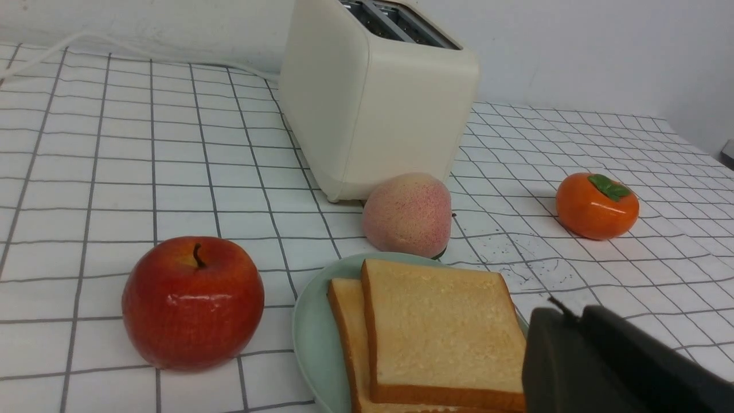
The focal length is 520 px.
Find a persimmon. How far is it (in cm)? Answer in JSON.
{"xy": [597, 204], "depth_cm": 55.0}
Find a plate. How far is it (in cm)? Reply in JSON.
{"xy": [317, 345], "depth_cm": 35.3}
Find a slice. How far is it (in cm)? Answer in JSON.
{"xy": [444, 333], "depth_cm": 35.1}
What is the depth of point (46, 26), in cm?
64.1
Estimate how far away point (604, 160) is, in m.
0.799
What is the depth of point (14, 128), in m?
0.465
